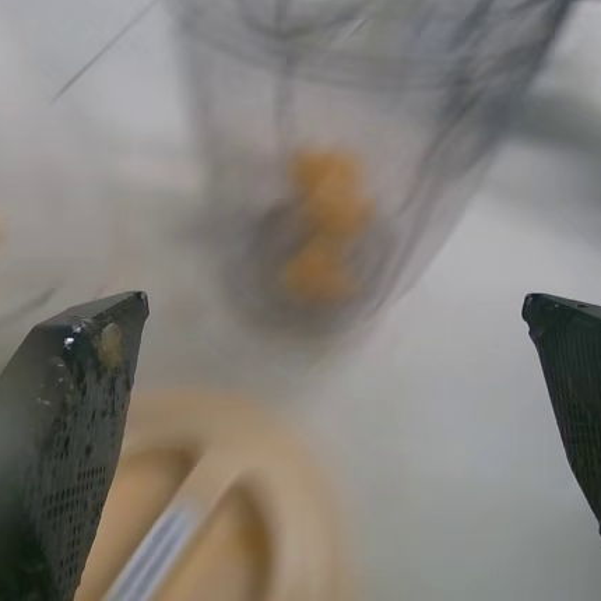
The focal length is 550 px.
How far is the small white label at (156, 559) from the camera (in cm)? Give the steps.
True size ≈ 1.3 cm
Edges: (138, 547), (169, 568)
Size in pixels = sqrt((169 - 138)^2 + (568 - 547)^2) = 37 px
Distance from the camera = focal length * true size / size in pixels = 550 * 1.3 / 37 = 19.3 cm
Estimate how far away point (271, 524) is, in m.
0.204
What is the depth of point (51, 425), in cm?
6.0
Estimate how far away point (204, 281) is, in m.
0.298
